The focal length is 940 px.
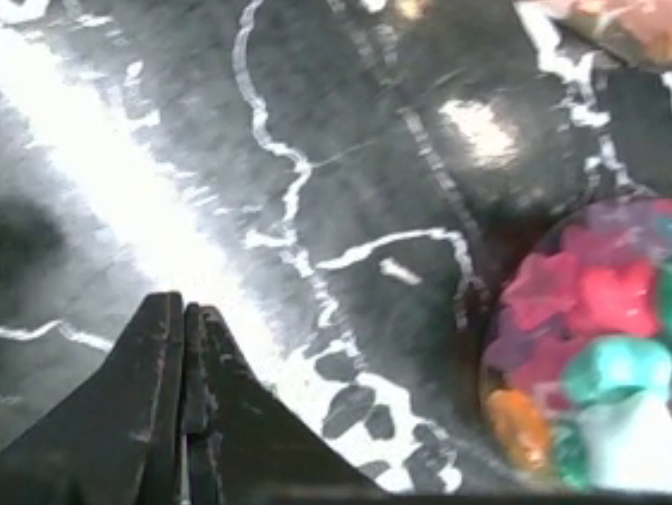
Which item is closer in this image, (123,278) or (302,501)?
(302,501)

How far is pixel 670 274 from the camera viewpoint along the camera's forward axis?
0.22 metres

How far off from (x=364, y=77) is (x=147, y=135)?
0.174 ft

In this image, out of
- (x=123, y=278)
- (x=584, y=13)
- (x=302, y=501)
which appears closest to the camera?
(x=302, y=501)

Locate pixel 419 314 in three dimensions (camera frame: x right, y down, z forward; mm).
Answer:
(20, 15, 234)

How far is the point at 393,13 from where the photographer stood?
8.45 inches

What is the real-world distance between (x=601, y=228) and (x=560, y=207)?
0.041 feet

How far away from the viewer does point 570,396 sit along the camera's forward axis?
222 mm

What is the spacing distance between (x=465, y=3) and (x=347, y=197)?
5.4 cm

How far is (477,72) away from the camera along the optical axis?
0.750ft

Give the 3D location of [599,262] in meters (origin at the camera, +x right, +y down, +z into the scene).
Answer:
(0.061, 0.002, 0.230)

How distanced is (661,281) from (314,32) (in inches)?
3.71

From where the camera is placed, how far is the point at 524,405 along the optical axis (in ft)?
0.78

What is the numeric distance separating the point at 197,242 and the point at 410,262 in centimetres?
5.5

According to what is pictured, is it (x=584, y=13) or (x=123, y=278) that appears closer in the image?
(x=123, y=278)

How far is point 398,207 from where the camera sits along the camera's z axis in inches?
8.87

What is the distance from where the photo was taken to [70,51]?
0.18 metres

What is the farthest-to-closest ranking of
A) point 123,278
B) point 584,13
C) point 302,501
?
point 584,13
point 123,278
point 302,501

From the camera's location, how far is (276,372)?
21.9 cm

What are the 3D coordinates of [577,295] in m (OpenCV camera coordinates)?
(0.055, 0.010, 0.228)

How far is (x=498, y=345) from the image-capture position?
0.24 metres

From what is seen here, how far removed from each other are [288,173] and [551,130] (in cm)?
7.3
